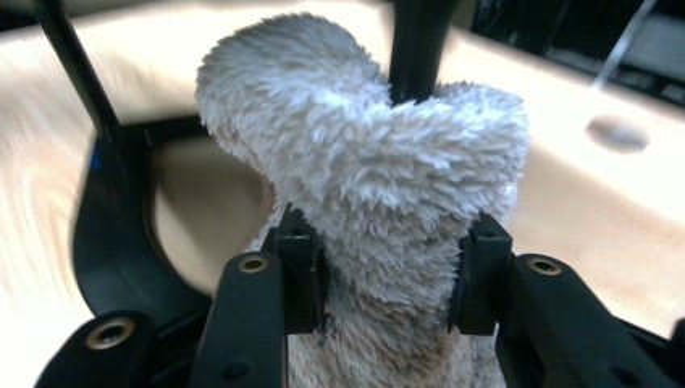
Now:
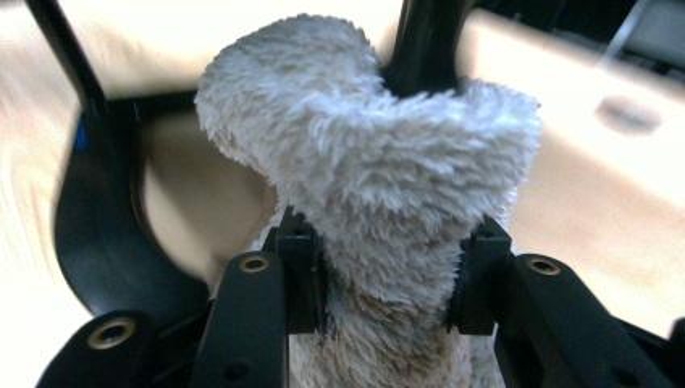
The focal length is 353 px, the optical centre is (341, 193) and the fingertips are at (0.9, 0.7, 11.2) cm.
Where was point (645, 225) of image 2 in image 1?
[638, 238]
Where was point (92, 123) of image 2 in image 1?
[107, 148]
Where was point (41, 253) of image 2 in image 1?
[60, 273]
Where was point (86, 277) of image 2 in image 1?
[102, 295]
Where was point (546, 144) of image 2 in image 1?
[538, 160]
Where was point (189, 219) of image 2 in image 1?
[199, 239]
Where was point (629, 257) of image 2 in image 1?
[621, 270]
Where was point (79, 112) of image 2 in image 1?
[95, 137]
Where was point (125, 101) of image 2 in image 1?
[137, 126]
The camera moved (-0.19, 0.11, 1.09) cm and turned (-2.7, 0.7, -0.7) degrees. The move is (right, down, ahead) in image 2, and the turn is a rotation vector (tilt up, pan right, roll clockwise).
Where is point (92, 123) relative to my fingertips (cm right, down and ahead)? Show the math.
In image 1: (107, 148)
Lens distortion: small
With the camera's turn undone = (107, 148) rotated by (2.7, -0.7, 0.7) degrees = (100, 128)
Parallax in x = 100 - 92 = 8 px, too small to triangulate
Depth ≈ 24.4 cm
Right of the camera ≈ -17.4 cm
Down from the camera ≈ -4.9 cm
Offset = (right, down, depth) - fingertips = (-17.4, -4.9, 24.4) - (0.9, 0.7, 11.2) = (-18.3, -5.6, 13.2) cm
Is that point where the fingertips would close? no
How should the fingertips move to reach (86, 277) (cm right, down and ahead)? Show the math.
In image 1: (102, 295)
Lens distortion: small, but there's too little parallax to triangulate reliably
Depth ≈ 17.7 cm
Right of the camera ≈ -13.0 cm
Down from the camera ≈ 4.3 cm
Offset = (right, down, depth) - fingertips = (-13.0, 4.3, 17.7) - (0.9, 0.7, 11.2) = (-13.9, 3.6, 6.5) cm
Is that point where the fingertips would close? no
